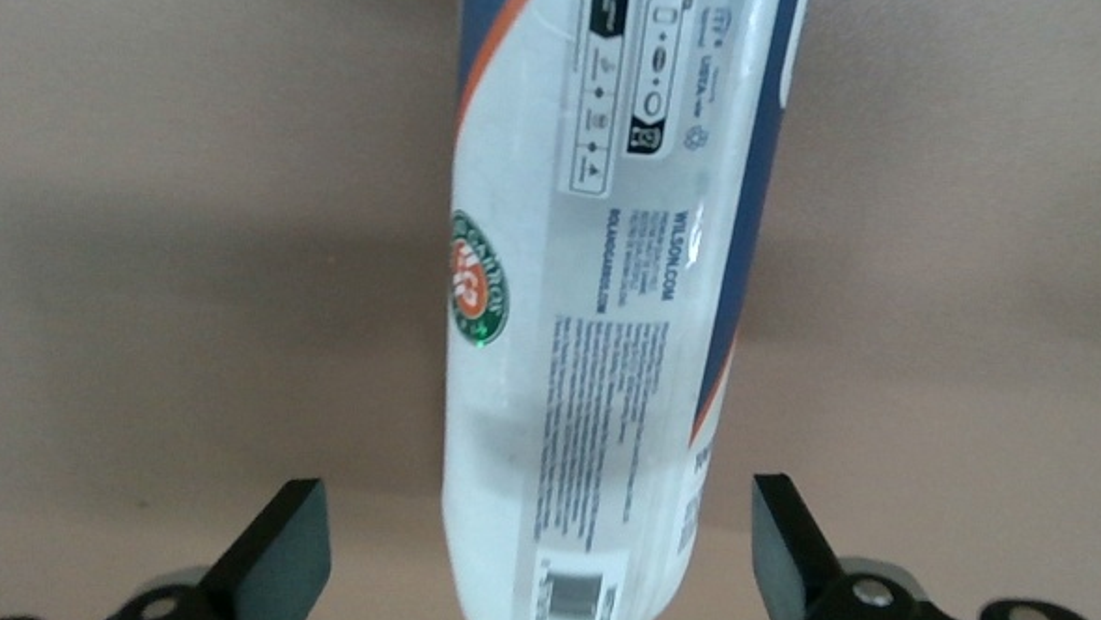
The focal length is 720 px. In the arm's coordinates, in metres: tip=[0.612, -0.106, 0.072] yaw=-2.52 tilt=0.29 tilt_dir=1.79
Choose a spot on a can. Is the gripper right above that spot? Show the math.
Can: pixel (620, 243)
Going straight down, the gripper lands at: (543, 478)
Offset right in the image ≈ 0.018 m
Offset up in the image ≈ 0.060 m
Image right, in the arm's axes = (cos(yaw), sin(yaw)) = (cos(-2.52), sin(-2.52)) = (-0.813, -0.582)
Image up, in the arm's axes = (-sin(yaw), cos(yaw)) = (0.582, -0.813)
Move = offset right * image right + offset up * image up = 0.018 * (-0.813, -0.582) + 0.060 * (0.582, -0.813) = (0.020, -0.059) m
Goal = tip + move = (0.612, -0.106) + (0.020, -0.059) = (0.632, -0.165) m
Distance to move = sqrt(0.020^2 + (-0.059)^2) = 0.062 m
Lined up (within 0.02 m)? 0.062 >= 0.02, so no
